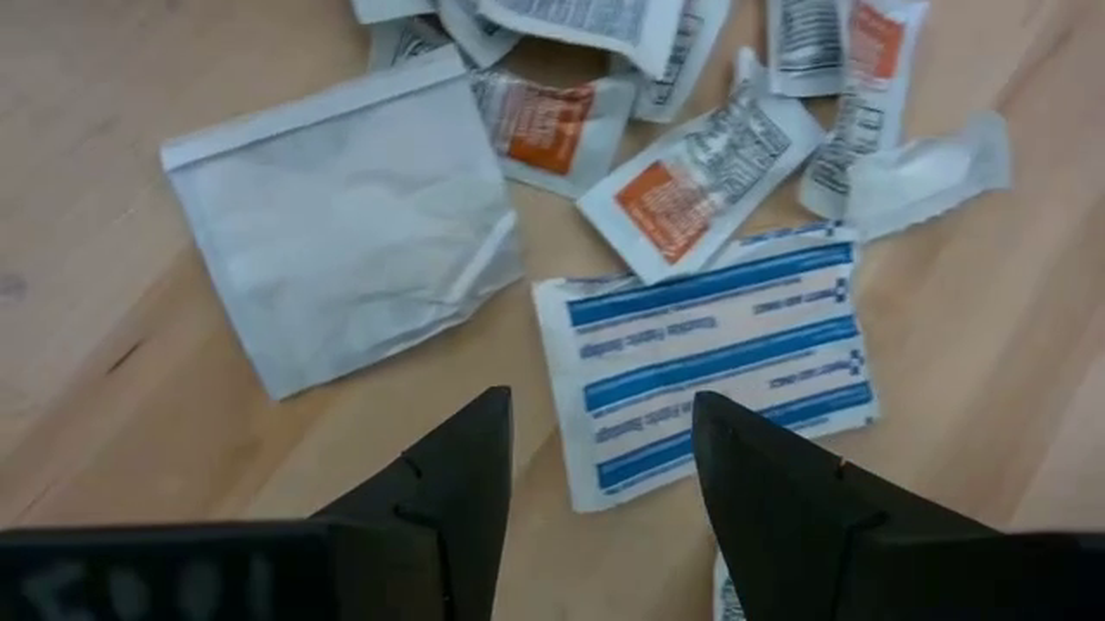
the plain white packet located at (346, 216) how wide
Report lengths in centimeters. Just the number.
Answer:
6.9
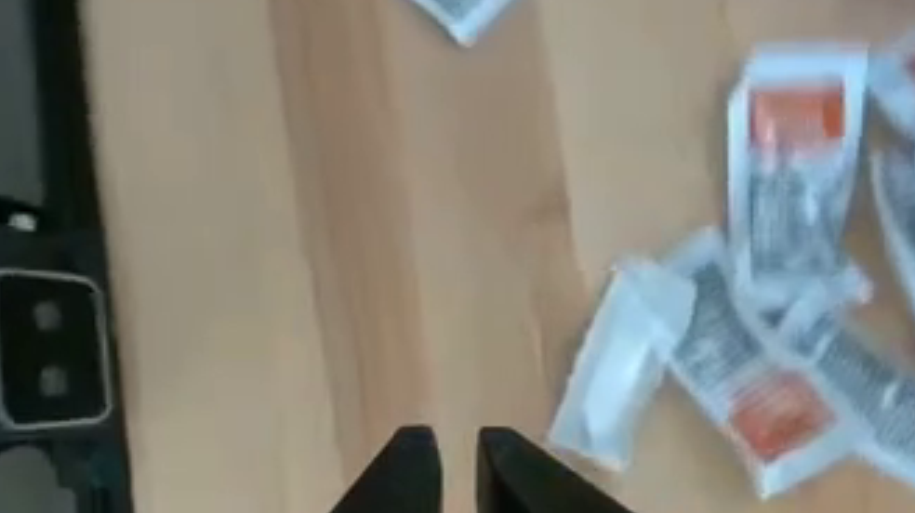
the red-printed packets located at (785, 285) how wide
Report lengths in centimeters. Just the number.
Answer:
2.9
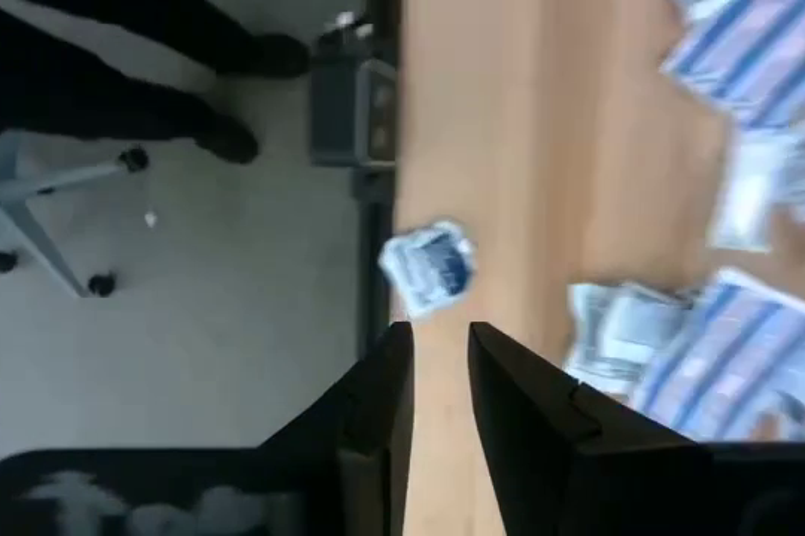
the single packet located at (430, 268) how wide
Report lengths in centimeters. Just the number.
Answer:
4.7
